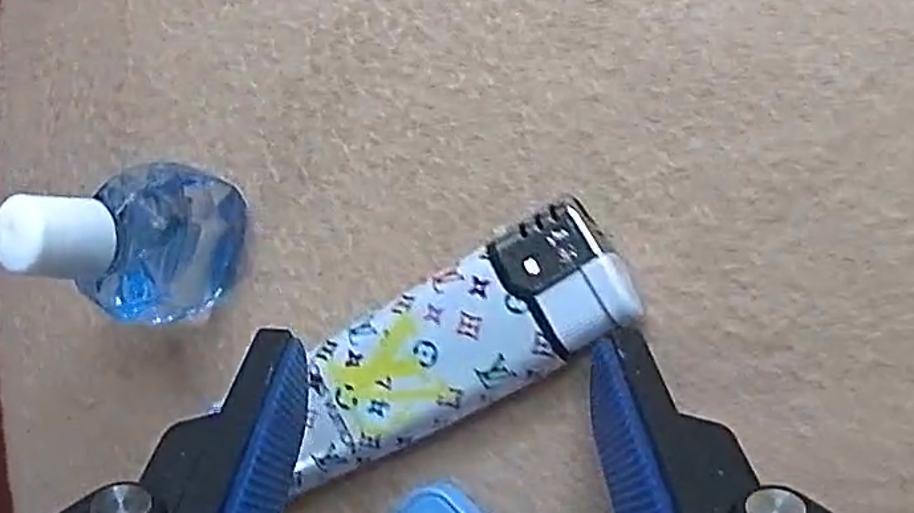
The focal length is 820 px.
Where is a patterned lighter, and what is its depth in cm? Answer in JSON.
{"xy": [482, 329], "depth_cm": 12.7}
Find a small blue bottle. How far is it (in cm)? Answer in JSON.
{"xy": [150, 251], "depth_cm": 13.3}
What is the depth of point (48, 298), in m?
0.181
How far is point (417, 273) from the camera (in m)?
0.145
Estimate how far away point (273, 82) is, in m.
0.163
